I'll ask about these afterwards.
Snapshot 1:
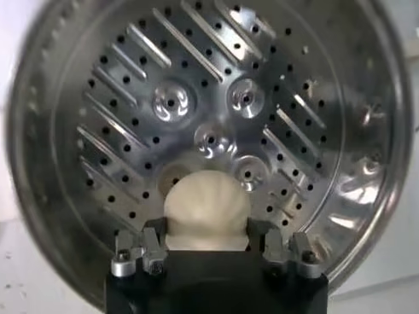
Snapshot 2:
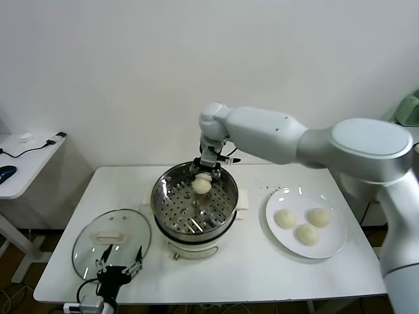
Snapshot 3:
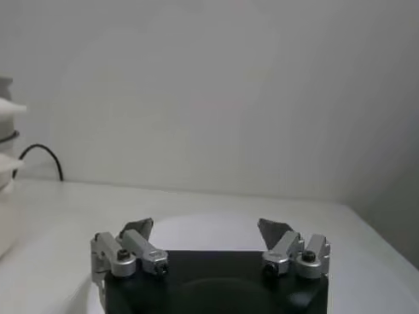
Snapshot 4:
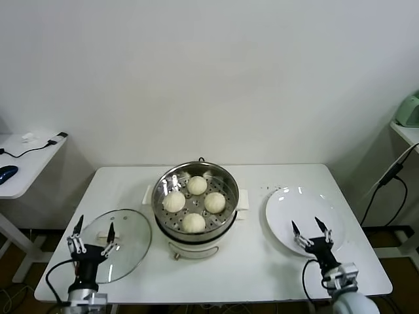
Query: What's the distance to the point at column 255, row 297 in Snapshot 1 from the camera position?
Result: 128 mm
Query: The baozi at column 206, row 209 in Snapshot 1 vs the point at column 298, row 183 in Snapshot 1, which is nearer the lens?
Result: the baozi at column 206, row 209 in Snapshot 1
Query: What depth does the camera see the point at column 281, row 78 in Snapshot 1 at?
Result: 272 mm
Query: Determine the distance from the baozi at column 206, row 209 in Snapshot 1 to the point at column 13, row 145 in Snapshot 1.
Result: 144 mm
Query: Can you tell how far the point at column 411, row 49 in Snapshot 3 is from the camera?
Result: 549 mm
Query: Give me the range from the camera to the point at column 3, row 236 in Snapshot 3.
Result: 325 mm
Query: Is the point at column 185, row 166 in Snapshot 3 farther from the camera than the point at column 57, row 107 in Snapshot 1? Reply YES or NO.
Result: YES
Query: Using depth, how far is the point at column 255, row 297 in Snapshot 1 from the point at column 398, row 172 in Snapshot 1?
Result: 173 mm
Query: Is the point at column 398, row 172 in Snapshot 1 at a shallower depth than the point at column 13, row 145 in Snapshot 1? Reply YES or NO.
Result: NO
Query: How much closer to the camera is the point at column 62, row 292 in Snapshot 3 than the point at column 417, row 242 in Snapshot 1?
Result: 251 mm
